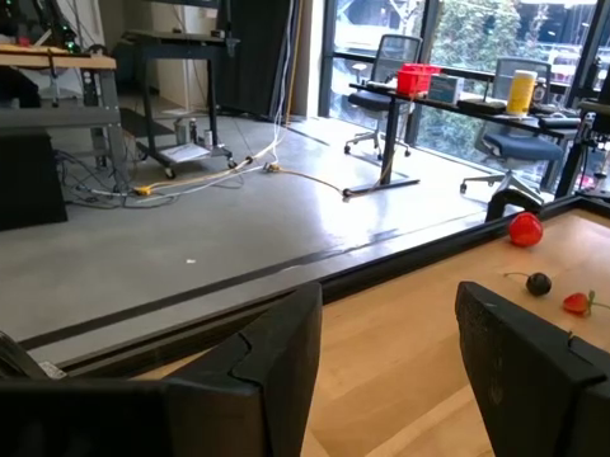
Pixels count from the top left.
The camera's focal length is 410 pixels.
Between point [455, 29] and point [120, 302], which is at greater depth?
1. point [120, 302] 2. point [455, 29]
2
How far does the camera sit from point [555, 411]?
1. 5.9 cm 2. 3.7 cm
1
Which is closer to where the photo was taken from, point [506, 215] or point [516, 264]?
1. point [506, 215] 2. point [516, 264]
2
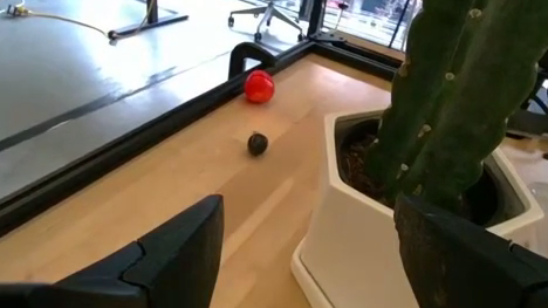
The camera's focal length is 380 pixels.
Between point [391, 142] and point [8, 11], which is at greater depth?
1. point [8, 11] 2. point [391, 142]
1
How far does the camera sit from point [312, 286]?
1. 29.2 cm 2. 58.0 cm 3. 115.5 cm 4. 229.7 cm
1
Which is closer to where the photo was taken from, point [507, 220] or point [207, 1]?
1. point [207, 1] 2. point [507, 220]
2
